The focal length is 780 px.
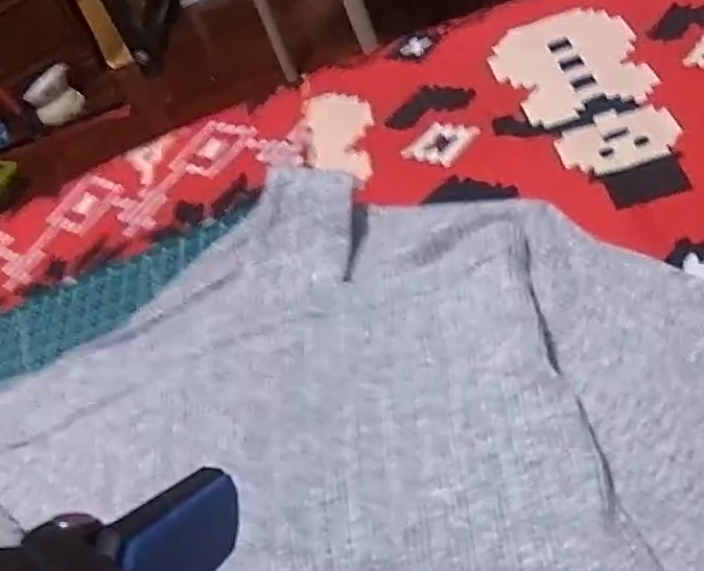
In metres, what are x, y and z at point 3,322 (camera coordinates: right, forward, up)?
(-0.176, 0.362, -0.018)

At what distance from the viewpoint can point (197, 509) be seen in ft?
0.371

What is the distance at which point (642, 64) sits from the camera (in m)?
0.309

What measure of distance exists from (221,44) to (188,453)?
5.112 feet

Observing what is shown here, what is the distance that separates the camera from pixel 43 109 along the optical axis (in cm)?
171.5

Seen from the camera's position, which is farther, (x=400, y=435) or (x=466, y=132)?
(x=466, y=132)

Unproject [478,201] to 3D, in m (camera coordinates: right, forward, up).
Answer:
(0.044, 0.270, 0.030)

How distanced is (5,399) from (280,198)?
0.143m

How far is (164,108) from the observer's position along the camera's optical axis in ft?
5.124

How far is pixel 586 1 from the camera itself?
1.170 ft

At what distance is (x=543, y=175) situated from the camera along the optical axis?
28.5 cm

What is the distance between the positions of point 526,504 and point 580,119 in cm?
17.0

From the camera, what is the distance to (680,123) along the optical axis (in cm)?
27.6

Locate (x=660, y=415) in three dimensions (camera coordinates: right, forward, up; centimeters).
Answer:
(8.3, 19.8, -3.6)

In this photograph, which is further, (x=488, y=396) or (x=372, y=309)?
(x=372, y=309)

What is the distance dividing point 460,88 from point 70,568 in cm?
30.1

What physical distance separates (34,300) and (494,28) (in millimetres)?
264

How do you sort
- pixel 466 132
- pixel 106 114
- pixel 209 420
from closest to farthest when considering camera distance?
pixel 209 420 → pixel 466 132 → pixel 106 114

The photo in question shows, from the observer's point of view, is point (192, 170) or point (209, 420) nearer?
point (209, 420)

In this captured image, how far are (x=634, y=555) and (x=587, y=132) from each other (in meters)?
0.177

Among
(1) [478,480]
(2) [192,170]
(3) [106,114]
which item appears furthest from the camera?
(3) [106,114]

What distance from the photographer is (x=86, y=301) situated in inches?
13.57

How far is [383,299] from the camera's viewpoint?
261mm
